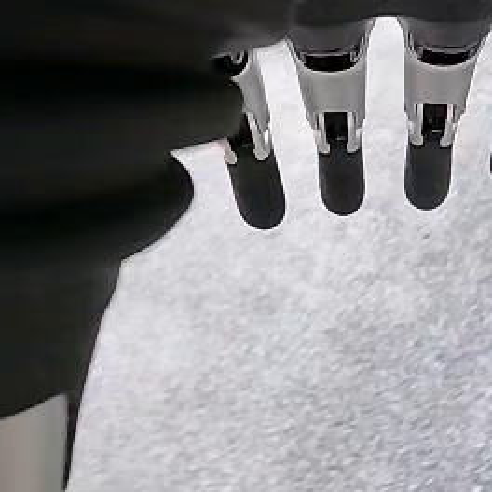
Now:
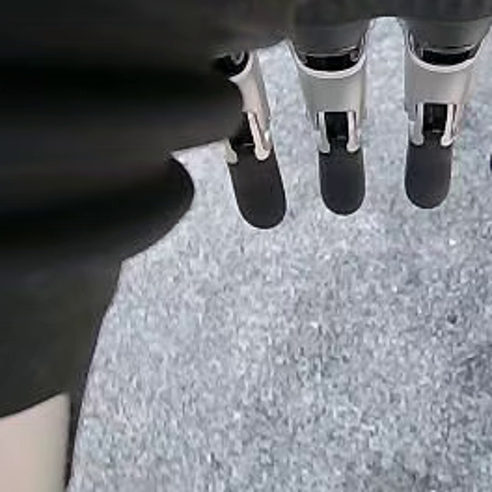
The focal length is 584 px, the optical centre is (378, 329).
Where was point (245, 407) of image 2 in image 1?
[486, 484]
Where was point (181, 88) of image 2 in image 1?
on the gripper
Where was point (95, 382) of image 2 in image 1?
[344, 440]
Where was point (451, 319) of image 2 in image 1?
out of view
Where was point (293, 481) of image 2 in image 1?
out of view
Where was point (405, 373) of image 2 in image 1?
out of view
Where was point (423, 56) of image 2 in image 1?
on the gripper
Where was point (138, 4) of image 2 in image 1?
on the gripper
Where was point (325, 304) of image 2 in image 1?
out of view
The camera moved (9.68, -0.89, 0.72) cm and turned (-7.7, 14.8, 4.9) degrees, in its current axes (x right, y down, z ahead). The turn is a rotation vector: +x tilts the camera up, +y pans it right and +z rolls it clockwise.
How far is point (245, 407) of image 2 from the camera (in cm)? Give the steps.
In image 1: (486, 484)
Lens distortion: small
Corrected for the turn = (486, 484) rotated by (7.7, -14.8, -4.9) degrees = (342, 397)
Shift in x = 342 − 245 = 97 px
Pixels from centre = 342 − 378 = -36 px
Depth = (focal length × move right − pixels from centre × move ahead) / shift = (584 × 9.68 − (-36) × 0.72) / 97 = (5653.12 − (-25.92)) / 97 = 5679.04 / 97 = 58.5 cm
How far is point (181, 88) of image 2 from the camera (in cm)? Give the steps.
In image 1: it moves with the camera, so can't triangulate
Estimated depth ≈ 6.0 cm
